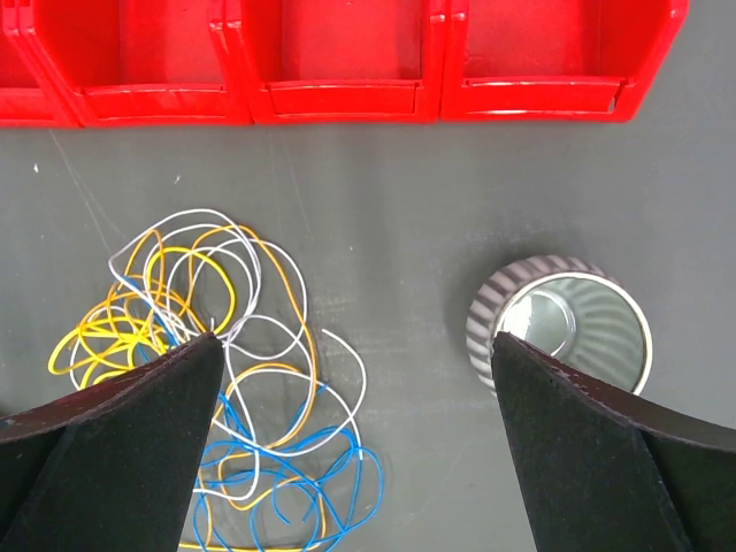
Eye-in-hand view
**At what distance from the camera does the point at (511, 144) appear?**
31.5 cm

**Along the viewing direction, how far away is the point at (260, 51)?**
27.3 cm

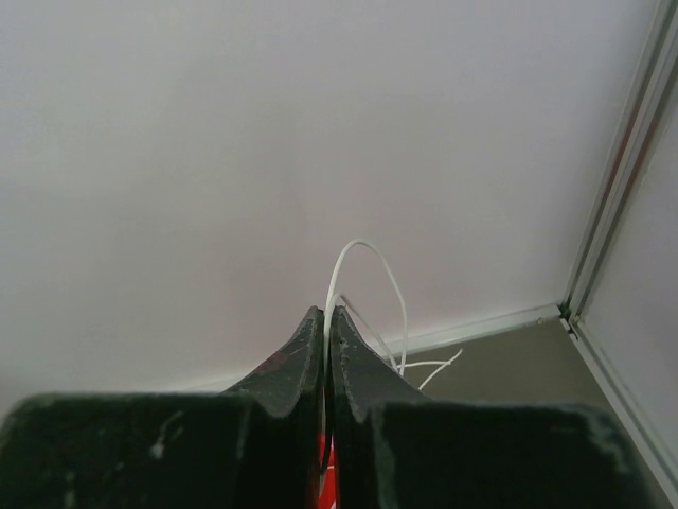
**At what distance from the camera does the point at (654, 396) appear?**
55.3 cm

**Along the viewing direction, how far away is the point at (299, 69)?**
37.1 cm

